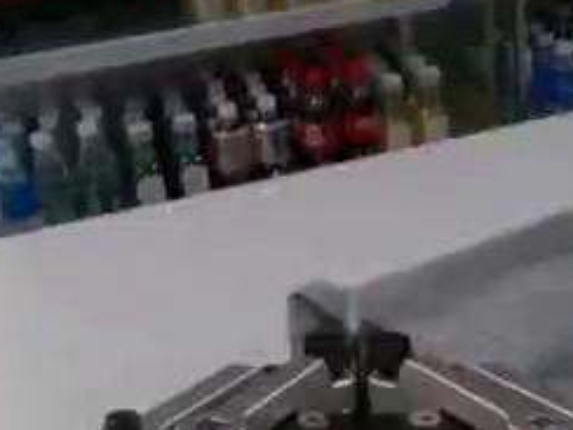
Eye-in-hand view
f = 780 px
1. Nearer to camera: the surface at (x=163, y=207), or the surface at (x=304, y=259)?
surface at (x=304, y=259)
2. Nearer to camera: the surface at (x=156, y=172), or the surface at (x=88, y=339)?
surface at (x=88, y=339)
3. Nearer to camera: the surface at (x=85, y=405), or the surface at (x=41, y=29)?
surface at (x=85, y=405)
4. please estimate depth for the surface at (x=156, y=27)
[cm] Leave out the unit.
118.3
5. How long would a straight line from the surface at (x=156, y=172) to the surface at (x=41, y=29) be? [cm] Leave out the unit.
29.0
